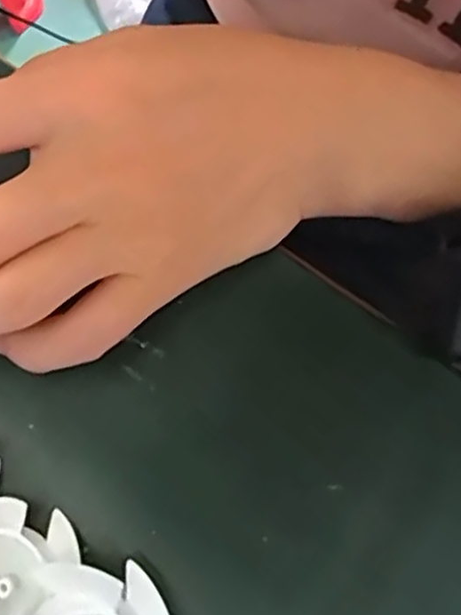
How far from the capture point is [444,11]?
0.234 meters

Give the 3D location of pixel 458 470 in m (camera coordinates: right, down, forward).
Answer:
(0.060, 0.042, 0.206)

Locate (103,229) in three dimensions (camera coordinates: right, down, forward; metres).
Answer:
(-0.034, -0.021, 0.182)

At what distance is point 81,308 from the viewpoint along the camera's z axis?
0.189 meters

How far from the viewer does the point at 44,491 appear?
0.647 feet

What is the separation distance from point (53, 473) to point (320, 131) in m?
0.122

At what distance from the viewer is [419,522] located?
0.667 feet

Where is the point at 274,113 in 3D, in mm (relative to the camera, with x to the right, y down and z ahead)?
(12, -55, 194)

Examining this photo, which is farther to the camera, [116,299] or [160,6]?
[160,6]

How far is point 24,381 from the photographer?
0.207 metres

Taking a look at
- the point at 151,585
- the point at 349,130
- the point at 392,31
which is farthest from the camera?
the point at 392,31

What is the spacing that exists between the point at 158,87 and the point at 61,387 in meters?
0.092

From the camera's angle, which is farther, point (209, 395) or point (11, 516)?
point (209, 395)

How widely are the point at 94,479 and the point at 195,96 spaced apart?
110 mm

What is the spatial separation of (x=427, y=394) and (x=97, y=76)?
127 mm

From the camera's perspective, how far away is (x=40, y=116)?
0.177m

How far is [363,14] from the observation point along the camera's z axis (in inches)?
10.16

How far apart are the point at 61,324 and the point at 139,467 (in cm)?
4.6

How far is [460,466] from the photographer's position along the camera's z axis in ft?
0.677

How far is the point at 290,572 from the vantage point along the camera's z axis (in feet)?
0.647

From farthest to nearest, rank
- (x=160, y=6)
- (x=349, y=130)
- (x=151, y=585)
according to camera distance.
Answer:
(x=160, y=6), (x=349, y=130), (x=151, y=585)

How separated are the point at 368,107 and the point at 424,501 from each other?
0.109m
